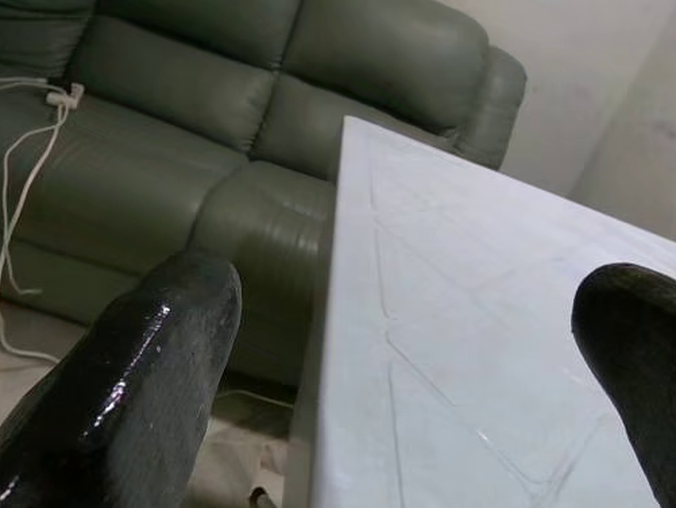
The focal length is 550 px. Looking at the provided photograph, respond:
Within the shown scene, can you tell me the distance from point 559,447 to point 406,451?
89mm

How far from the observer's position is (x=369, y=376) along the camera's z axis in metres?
0.258

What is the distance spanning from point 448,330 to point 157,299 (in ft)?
0.882

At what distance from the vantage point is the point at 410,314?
0.329 meters

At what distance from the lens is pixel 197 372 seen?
0.082 metres

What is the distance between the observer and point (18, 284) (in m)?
1.090

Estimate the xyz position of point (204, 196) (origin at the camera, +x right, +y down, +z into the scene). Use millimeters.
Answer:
(-244, -107, 1020)

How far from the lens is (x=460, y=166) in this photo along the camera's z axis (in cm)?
74.7

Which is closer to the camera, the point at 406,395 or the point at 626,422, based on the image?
the point at 626,422

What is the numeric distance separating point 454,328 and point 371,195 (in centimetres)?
21.0

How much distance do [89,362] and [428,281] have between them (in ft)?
1.080

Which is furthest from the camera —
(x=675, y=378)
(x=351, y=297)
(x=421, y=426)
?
(x=351, y=297)

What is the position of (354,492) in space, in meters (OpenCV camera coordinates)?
(0.006, 0.083, 0.193)

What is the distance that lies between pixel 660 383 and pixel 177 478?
0.228 feet

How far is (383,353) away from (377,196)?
0.254m

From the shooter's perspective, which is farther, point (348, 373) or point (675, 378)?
point (348, 373)

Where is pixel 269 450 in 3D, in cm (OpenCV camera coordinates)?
(-13.5, 39.1, 111.7)

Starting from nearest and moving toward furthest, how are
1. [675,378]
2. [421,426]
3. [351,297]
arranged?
1. [675,378]
2. [421,426]
3. [351,297]

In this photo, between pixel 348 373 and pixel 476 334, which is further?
pixel 476 334

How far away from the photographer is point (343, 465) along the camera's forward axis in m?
0.203

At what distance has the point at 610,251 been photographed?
2.163 ft

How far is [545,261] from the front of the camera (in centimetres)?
53.0

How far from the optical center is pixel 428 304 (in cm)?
34.9
